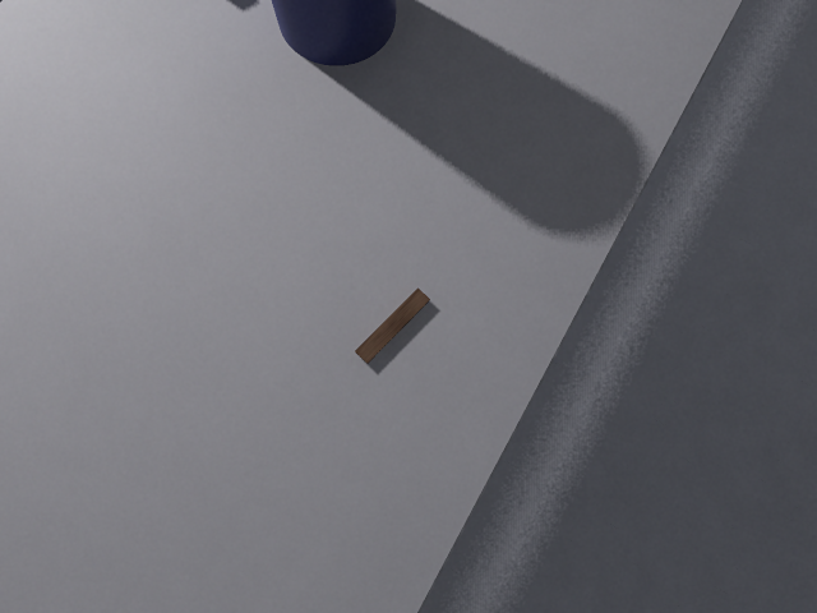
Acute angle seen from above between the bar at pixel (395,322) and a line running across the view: 46°
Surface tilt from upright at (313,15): 1°
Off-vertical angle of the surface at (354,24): 1°
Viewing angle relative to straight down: 14°
